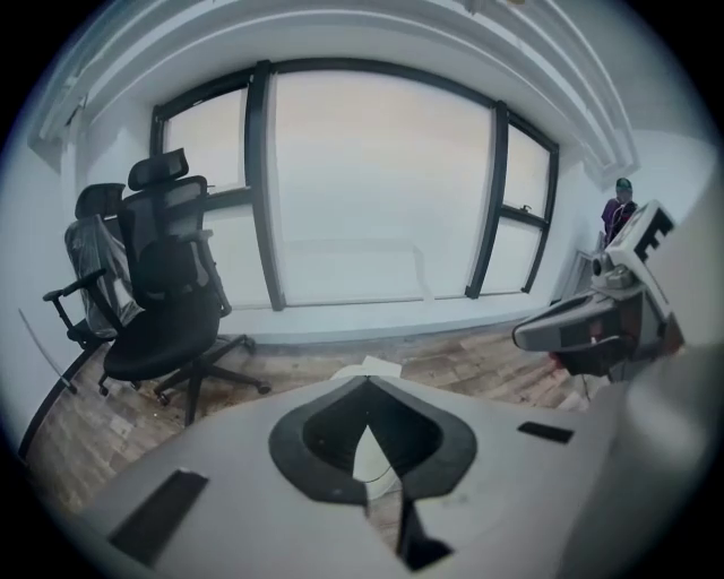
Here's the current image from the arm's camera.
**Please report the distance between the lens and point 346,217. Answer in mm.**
Seen from the camera, point 346,217 lies at a depth of 1068 mm.

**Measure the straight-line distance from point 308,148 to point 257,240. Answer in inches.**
The direct distance between point 308,148 and point 257,240 works out to 25.7 in.

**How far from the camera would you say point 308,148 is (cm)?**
Point 308,148 lies at roughly 83.1 cm from the camera.

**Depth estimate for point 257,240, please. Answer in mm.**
In this image, the depth of point 257,240 is roughly 950 mm.

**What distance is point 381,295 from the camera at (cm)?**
In camera coordinates, point 381,295 has a depth of 138.0 cm.

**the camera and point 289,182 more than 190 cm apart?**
No

